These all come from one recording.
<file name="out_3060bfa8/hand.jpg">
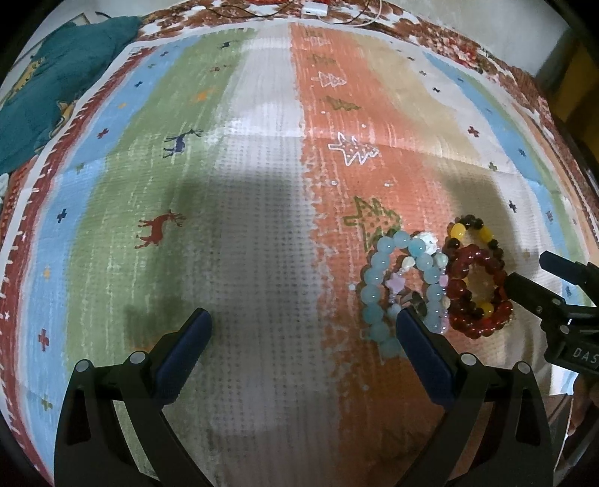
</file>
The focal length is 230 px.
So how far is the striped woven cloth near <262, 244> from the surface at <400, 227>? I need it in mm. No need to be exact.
Approximately 92mm.

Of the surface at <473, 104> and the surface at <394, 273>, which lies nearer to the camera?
The surface at <394, 273>.

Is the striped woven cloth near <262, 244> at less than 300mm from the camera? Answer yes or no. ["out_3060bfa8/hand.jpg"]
Yes.

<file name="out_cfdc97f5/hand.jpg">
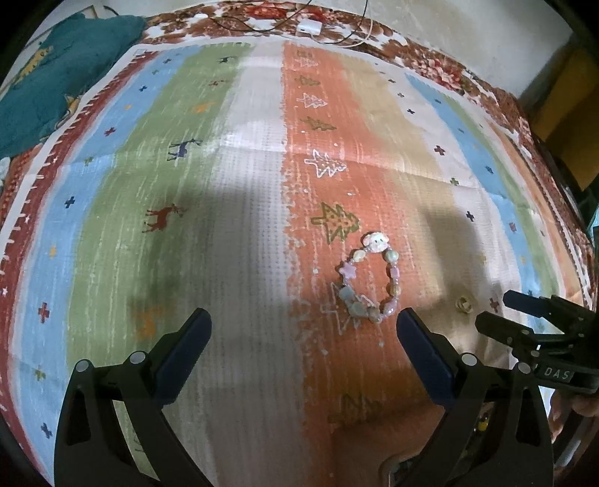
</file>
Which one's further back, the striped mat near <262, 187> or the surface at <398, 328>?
The striped mat near <262, 187>.

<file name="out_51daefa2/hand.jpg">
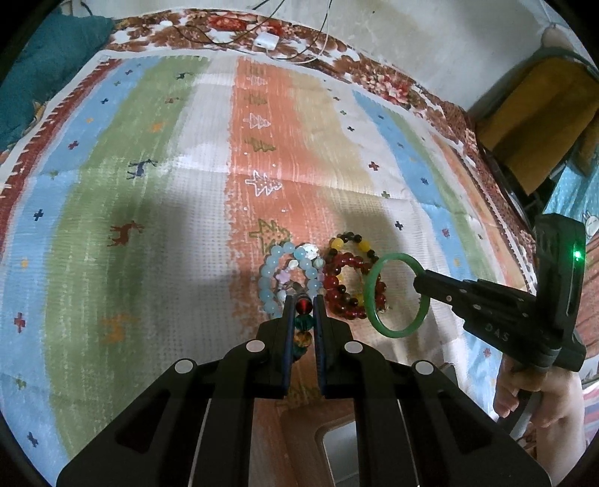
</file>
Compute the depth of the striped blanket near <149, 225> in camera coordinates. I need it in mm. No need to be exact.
Approximately 174mm.

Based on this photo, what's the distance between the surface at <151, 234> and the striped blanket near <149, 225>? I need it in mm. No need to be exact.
Approximately 10mm.

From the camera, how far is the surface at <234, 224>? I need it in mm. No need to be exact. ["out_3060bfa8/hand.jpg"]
Approximately 134mm.

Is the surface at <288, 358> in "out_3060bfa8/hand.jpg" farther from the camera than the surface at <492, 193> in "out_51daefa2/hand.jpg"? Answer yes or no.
No.

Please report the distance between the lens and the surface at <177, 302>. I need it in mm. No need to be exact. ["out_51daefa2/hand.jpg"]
Approximately 158mm.

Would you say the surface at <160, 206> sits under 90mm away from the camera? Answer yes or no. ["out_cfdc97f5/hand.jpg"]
No.

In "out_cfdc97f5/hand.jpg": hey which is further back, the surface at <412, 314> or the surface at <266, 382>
The surface at <266, 382>.

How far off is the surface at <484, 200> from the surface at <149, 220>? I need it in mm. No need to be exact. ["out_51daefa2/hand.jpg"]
Approximately 942mm.

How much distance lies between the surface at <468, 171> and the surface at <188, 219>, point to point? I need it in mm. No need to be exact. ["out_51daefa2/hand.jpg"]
Approximately 968mm.

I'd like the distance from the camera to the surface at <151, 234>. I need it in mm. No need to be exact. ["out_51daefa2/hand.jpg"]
Approximately 171mm.

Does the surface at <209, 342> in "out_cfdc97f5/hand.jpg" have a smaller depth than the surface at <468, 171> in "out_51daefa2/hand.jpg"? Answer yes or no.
Yes.

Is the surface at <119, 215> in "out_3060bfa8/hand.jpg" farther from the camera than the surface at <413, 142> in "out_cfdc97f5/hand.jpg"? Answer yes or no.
No.

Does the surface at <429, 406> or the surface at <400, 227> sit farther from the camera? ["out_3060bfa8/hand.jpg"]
The surface at <400, 227>.

